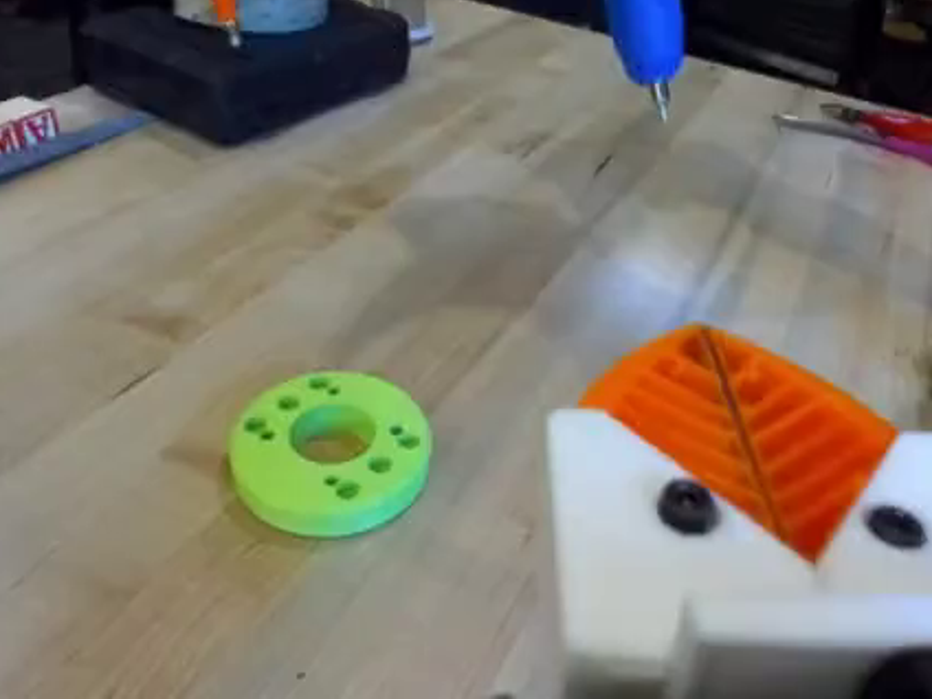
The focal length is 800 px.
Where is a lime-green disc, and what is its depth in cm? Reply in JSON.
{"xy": [333, 438], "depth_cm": 37.7}
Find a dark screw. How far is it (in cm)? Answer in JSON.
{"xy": [684, 502], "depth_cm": 11.3}
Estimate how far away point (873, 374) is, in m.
0.477
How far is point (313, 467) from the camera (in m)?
0.344
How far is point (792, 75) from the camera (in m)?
1.713
